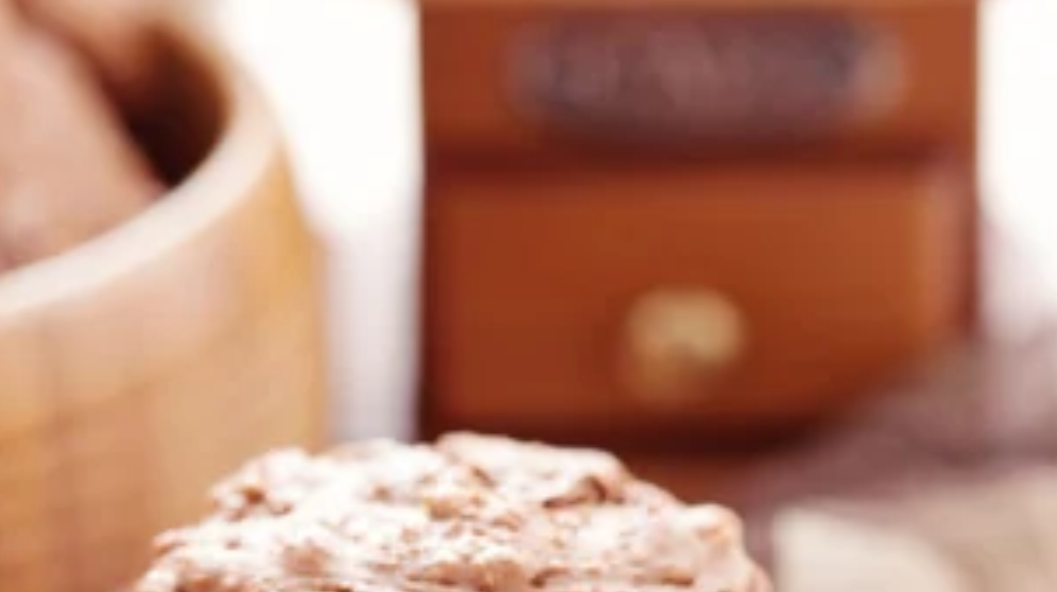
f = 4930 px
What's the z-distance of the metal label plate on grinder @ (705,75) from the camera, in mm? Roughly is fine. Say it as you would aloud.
Seven hundred eighty-two millimetres
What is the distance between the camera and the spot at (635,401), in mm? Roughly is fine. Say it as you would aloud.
Eight hundred thirteen millimetres
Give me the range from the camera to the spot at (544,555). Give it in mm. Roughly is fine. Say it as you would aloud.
Six hundred twenty millimetres
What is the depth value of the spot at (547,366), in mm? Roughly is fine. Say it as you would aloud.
Eight hundred thirteen millimetres
